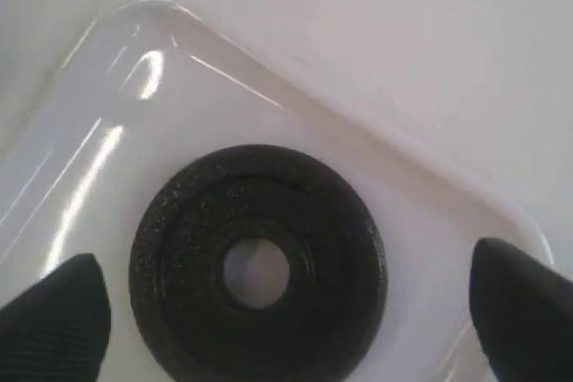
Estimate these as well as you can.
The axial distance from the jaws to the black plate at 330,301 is 4.7 cm.
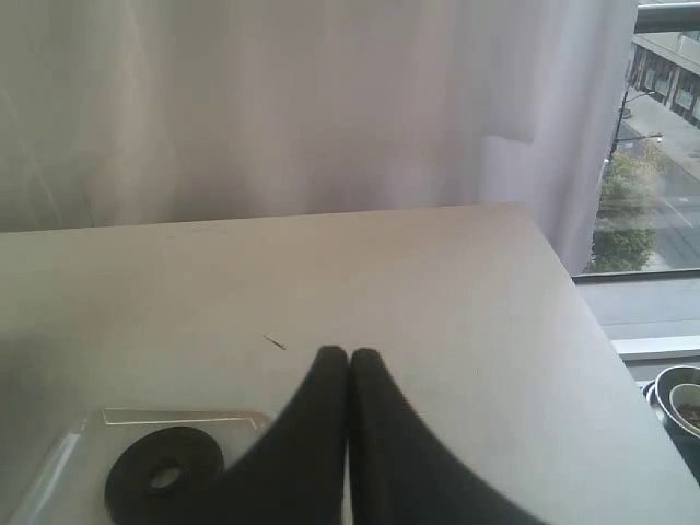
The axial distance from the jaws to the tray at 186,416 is 31.5 cm.
